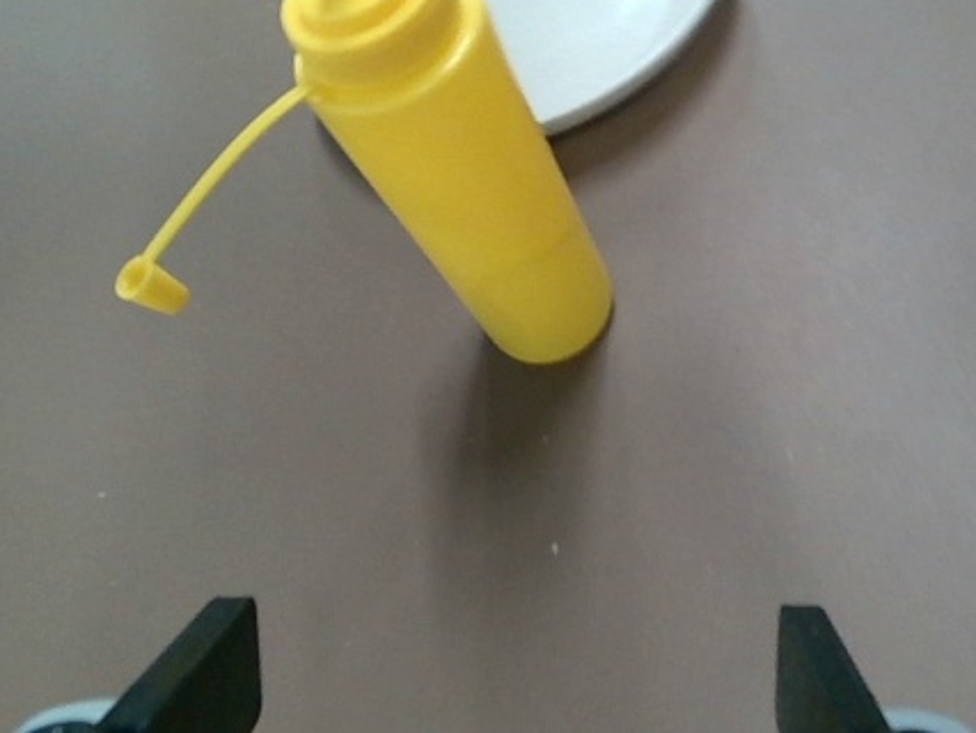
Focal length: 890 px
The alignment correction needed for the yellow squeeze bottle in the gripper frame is 2.8cm to the left and 10.5cm up.
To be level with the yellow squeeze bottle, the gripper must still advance 4.1cm.
